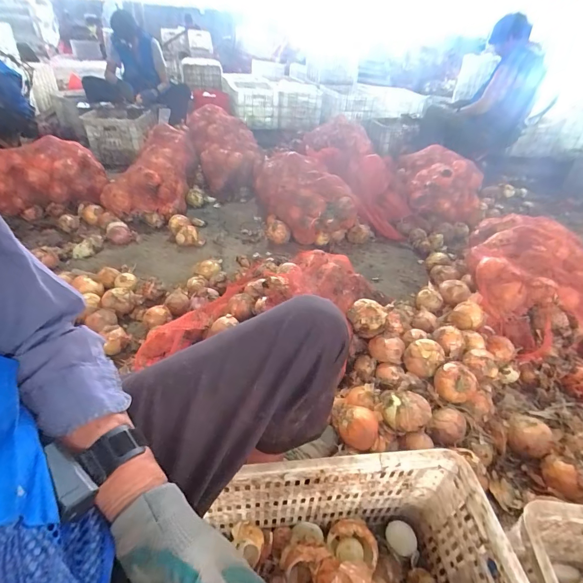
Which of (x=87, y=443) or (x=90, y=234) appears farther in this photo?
(x=90, y=234)

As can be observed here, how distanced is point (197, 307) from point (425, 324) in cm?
73.3

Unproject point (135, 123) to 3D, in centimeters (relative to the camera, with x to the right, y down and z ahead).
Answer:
(-88.3, -95.2, 193.6)

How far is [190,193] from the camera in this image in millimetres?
1697

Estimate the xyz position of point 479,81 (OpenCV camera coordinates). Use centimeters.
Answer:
(123.9, -138.4, 225.1)

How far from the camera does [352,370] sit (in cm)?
96.8

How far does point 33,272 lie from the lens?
0.313 m

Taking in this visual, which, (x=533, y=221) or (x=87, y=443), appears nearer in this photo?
(x=87, y=443)

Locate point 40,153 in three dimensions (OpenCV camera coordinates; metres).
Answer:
(-1.070, -0.588, 1.456)

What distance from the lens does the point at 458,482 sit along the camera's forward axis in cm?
56.2

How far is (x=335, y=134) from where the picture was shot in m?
1.757

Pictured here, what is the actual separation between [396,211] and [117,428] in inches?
60.87

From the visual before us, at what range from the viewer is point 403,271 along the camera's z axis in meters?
1.451

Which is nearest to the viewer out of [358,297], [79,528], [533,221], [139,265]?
[79,528]

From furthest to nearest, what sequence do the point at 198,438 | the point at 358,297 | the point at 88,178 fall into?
1. the point at 88,178
2. the point at 358,297
3. the point at 198,438

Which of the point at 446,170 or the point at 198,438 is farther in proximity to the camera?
the point at 446,170

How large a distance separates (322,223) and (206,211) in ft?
2.187

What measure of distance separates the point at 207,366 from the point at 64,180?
4.935 feet

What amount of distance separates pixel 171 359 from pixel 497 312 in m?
0.977

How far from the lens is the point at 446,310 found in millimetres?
1077

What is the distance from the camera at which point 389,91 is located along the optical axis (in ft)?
6.928

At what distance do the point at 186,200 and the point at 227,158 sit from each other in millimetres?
337

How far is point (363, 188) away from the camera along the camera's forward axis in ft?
5.407
